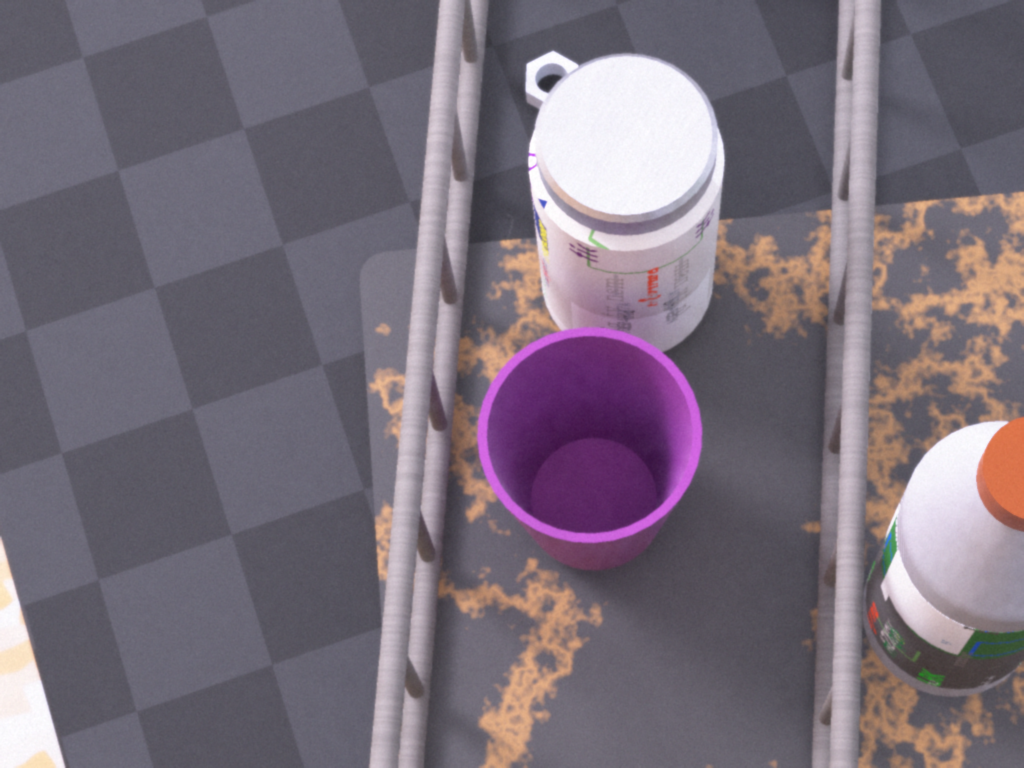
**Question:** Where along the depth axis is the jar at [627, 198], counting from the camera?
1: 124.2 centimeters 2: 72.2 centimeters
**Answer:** 2: 72.2 centimeters

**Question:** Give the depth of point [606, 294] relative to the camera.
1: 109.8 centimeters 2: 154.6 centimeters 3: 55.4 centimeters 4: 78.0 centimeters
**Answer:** 4: 78.0 centimeters

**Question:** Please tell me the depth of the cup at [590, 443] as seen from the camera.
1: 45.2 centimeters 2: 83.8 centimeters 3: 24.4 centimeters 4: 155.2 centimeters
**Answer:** 2: 83.8 centimeters

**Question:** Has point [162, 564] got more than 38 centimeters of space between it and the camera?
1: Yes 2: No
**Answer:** 1: Yes

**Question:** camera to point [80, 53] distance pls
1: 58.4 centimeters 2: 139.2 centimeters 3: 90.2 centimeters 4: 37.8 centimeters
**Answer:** 3: 90.2 centimeters

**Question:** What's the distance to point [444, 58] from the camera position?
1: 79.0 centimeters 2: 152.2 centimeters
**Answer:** 1: 79.0 centimeters

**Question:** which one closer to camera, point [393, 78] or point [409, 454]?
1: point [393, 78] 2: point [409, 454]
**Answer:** 2: point [409, 454]

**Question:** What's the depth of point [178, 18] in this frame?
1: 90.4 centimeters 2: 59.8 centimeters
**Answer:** 1: 90.4 centimeters

